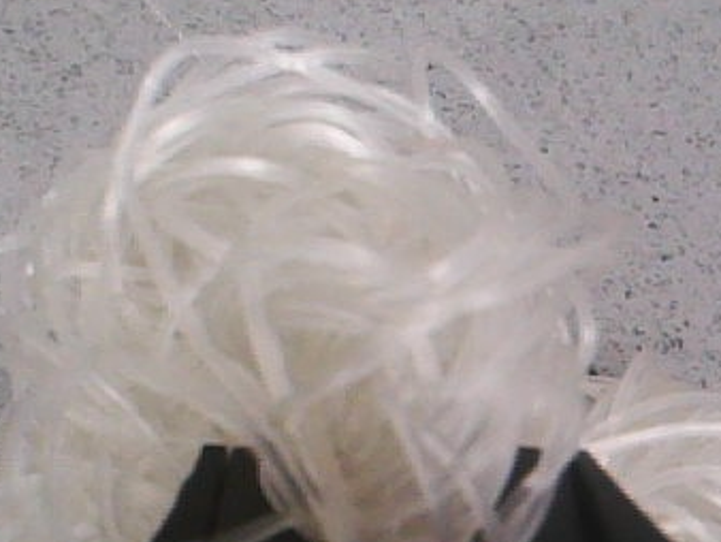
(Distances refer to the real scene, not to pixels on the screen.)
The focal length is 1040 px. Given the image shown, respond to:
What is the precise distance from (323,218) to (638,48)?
0.206 metres

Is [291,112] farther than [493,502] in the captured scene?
Yes

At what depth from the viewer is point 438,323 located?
0.105 m

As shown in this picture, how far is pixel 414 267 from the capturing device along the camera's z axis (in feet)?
0.367

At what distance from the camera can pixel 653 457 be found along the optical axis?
17.9 centimetres

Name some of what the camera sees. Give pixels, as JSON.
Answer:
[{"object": "strands", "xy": [331, 314]}]

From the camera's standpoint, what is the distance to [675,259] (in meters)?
0.264

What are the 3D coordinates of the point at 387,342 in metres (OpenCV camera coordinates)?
(0.003, 0.007, 0.104)

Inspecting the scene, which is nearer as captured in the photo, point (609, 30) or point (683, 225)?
point (683, 225)

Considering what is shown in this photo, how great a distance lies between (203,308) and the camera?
0.116m

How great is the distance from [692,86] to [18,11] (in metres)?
0.183

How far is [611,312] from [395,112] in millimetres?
137

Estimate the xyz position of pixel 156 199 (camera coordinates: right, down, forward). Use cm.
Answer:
(-2.4, -0.8, 12.5)

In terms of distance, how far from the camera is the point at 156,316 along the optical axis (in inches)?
4.76

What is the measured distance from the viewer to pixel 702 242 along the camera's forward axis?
268 millimetres

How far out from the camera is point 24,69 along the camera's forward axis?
0.874ft

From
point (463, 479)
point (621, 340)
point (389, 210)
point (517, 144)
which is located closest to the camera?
point (463, 479)

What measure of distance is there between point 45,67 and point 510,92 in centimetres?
12.1
